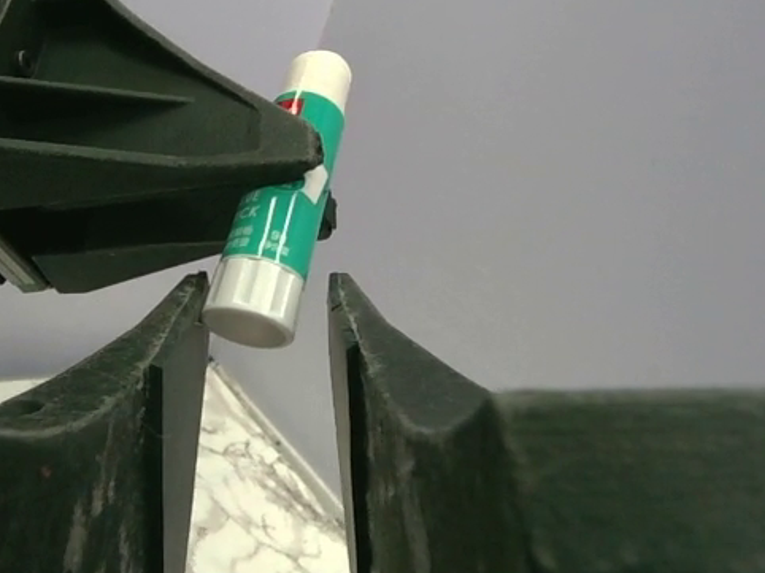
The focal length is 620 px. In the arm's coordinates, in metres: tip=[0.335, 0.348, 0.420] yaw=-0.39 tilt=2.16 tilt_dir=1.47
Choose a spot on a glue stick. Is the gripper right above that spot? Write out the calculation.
Glue stick: pixel (251, 307)
Spot straight below the gripper: (272, 289)
Offset right in the image ≈ -0.005 m
Offset up in the image ≈ -0.030 m
Image right, in the arm's axes = (cos(yaw), sin(yaw)) = (cos(-0.39), sin(-0.39)) = (0.925, -0.380)
Image up, in the arm's axes = (-sin(yaw), cos(yaw)) = (0.380, 0.925)
Move = offset right × image right + offset up × image up = -0.005 × (0.925, -0.380) + (-0.030) × (0.380, 0.925) = (-0.016, -0.026) m
Goal = tip + move = (0.335, 0.348) + (-0.016, -0.026) = (0.319, 0.322) m
Distance to move = √((-0.016)² + (-0.026)²) = 0.031 m
Lined up (within 0.02 m)? 0.031 ≥ 0.02, so no
